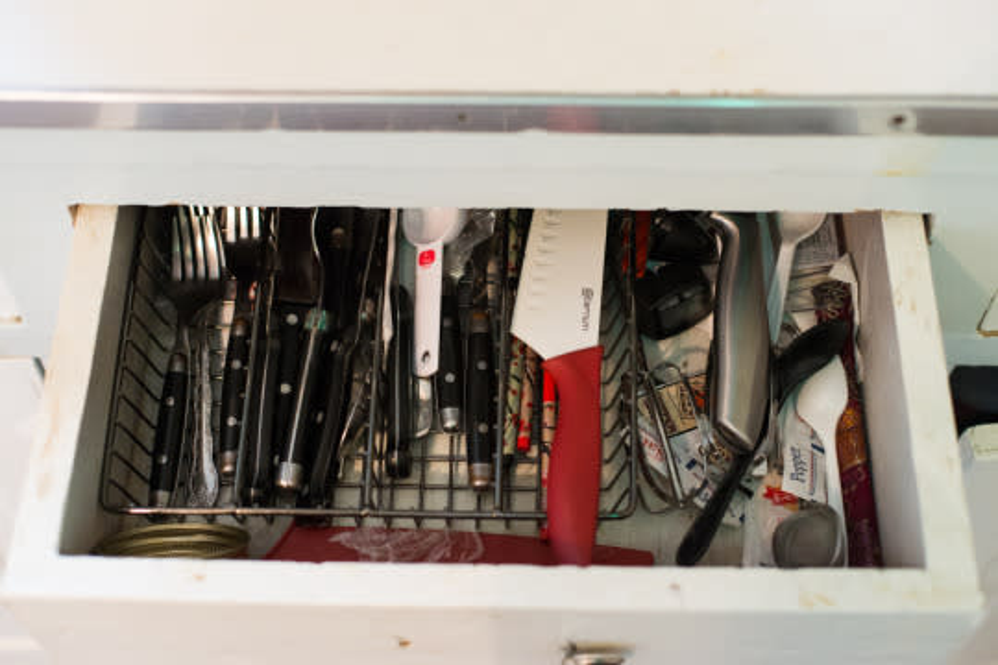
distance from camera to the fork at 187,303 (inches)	37.3
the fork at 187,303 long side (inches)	7.4
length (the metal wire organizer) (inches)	12.8
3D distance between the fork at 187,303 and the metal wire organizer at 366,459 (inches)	6.6
